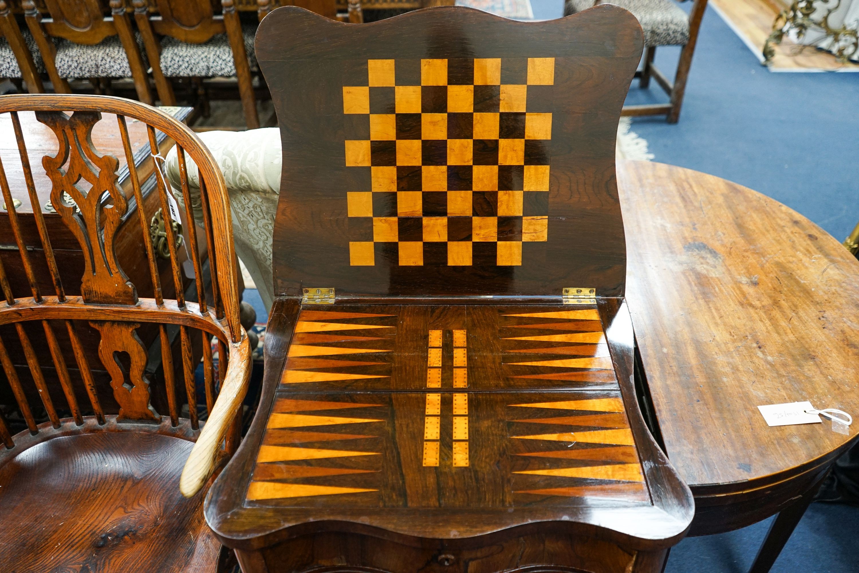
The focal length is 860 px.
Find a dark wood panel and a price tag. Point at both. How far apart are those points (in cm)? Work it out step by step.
Dark wood panel: at (435, 183), depth: about 121.0 cm
Price tag: at (788, 414), depth: about 122.2 cm
Difference in the image plane: about 60.1 cm
Depth difference = 122.2 - 121.0 = 1.2 cm
Straight-line distance = sqrt(difference in the image plane^2 + depth difference^2) = sqrt(60.1^2 + 1.2^2) = 60.1 cm
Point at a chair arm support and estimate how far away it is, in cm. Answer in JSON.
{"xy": [218, 420], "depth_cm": 106.2}
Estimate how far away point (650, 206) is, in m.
1.700
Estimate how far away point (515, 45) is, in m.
1.145
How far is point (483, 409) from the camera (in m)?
1.096
